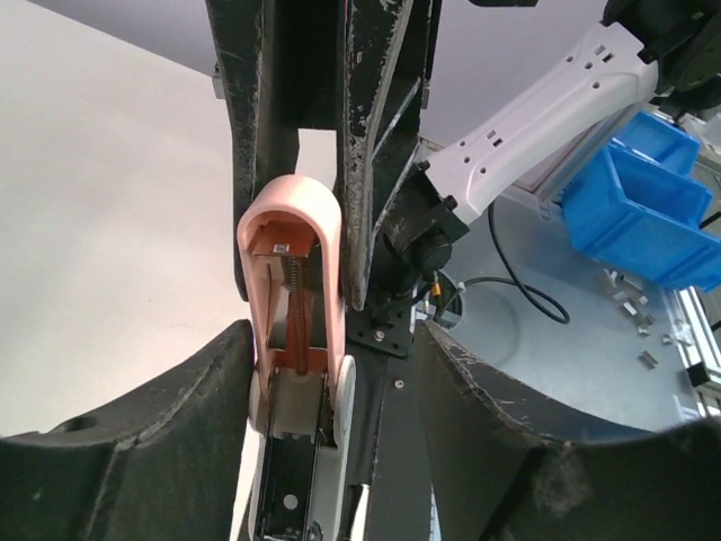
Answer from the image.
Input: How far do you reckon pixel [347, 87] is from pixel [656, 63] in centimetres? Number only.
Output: 37.0
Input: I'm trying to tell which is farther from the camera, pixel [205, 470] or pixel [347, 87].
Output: pixel [347, 87]
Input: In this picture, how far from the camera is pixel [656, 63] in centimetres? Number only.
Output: 38.3
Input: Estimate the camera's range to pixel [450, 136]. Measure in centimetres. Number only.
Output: 78.2
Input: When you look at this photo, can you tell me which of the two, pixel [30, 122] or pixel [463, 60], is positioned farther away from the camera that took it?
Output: pixel [463, 60]
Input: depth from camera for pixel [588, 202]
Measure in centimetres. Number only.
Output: 73.6
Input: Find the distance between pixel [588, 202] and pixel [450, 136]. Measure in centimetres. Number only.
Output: 23.1
